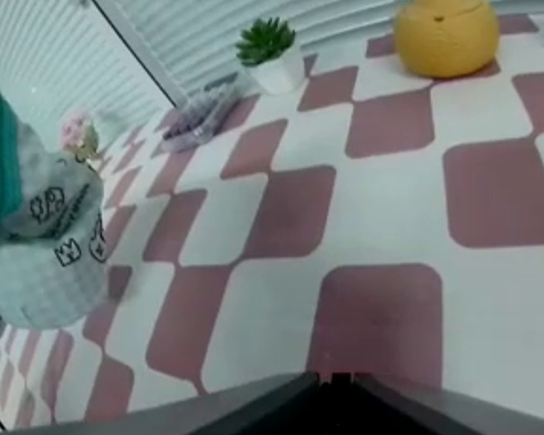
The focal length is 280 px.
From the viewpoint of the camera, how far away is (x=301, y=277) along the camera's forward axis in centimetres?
16.7

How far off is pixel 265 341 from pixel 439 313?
3.74 inches

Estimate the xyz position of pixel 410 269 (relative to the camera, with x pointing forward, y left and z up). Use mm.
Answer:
(131, -70, -26)

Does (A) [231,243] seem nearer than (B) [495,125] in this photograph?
No

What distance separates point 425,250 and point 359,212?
0.050 m

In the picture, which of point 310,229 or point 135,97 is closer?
point 310,229

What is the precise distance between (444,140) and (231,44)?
1.338 ft

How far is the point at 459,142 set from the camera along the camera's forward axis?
160 mm

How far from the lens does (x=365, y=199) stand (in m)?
0.175

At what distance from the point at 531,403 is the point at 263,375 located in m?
0.129

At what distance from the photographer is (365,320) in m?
0.130

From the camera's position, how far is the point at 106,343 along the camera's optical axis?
23.9 centimetres

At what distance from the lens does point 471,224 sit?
12.6 centimetres

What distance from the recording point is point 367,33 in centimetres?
35.3

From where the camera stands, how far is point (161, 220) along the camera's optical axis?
0.991 feet

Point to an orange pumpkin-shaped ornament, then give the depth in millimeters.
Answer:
(444, 29), 173 millimeters

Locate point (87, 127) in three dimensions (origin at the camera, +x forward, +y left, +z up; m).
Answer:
(0.639, 0.438, 0.210)
